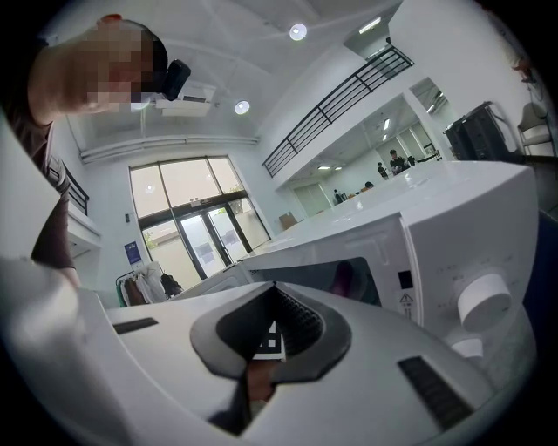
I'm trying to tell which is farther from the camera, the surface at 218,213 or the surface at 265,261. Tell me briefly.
It would be the surface at 218,213.

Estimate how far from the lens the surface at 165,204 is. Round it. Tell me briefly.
About 3.0 m from the camera.

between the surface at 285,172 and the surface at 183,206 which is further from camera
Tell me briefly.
The more distant is the surface at 285,172.

